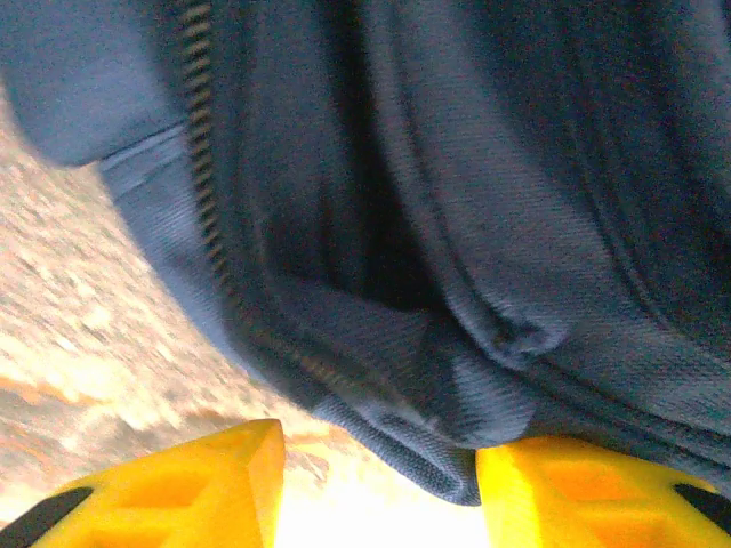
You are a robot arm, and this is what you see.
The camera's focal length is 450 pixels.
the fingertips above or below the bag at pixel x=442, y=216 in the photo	Below.
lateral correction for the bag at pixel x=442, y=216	0.9 cm right.
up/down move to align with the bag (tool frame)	5.1 cm up.
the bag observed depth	6.7 cm.
